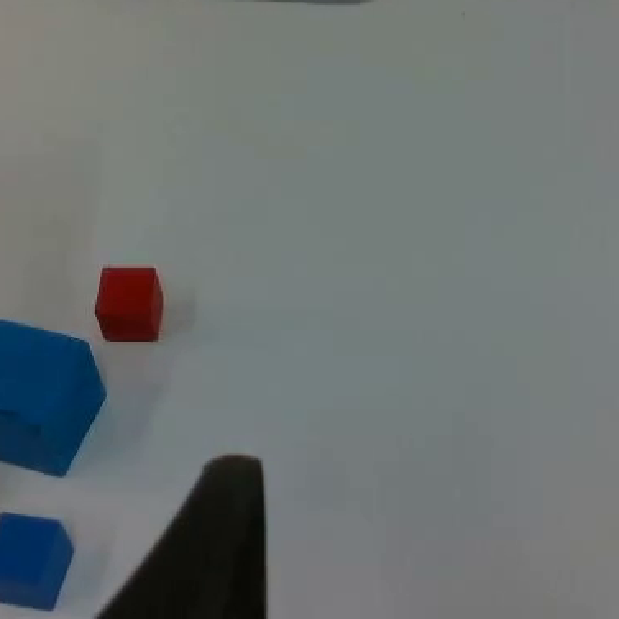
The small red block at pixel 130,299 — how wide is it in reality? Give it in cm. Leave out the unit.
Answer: 3.5
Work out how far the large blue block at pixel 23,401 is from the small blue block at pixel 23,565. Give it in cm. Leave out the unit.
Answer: 7.3
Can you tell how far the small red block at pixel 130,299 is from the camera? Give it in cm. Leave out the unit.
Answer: 53.1
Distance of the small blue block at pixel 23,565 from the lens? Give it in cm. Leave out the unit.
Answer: 43.6
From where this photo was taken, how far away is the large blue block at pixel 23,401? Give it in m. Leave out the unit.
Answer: 0.465
